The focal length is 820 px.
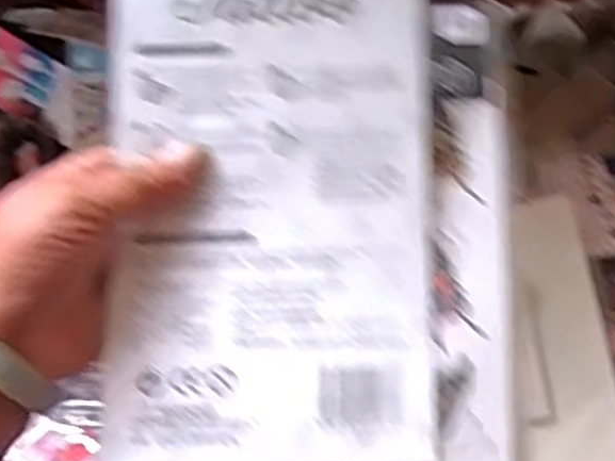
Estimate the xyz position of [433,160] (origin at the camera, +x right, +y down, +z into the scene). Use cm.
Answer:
(5.4, -3.0, 34.8)

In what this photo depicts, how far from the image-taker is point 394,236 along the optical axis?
1.114ft

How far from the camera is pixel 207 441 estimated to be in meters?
0.331

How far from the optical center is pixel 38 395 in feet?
1.100

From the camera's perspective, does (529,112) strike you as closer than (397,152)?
No

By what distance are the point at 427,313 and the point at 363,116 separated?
0.087 meters

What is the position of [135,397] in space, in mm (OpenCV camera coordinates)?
(-67, 66, 332)

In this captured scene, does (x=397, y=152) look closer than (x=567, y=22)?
Yes

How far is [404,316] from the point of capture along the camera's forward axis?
1.103ft

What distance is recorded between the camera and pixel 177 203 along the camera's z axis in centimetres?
34.5

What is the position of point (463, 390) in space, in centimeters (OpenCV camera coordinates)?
(6.3, 6.4, 33.0)

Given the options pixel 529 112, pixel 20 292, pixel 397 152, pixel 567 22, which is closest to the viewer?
pixel 20 292

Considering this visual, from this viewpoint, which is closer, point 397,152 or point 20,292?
point 20,292

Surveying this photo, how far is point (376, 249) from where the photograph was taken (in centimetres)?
33.9

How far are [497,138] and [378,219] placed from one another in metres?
0.068

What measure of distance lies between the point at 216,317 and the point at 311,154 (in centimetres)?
7.8

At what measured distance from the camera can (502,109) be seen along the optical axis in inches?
14.28

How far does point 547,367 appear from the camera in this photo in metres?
0.663

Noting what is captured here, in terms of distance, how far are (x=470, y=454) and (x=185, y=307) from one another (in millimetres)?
130

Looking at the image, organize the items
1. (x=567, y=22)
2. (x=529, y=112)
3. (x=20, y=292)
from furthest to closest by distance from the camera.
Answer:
1. (x=567, y=22)
2. (x=529, y=112)
3. (x=20, y=292)

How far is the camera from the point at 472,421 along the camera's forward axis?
0.329 m

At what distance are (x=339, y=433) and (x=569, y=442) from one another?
15.11 inches

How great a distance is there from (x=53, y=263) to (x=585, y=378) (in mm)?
477
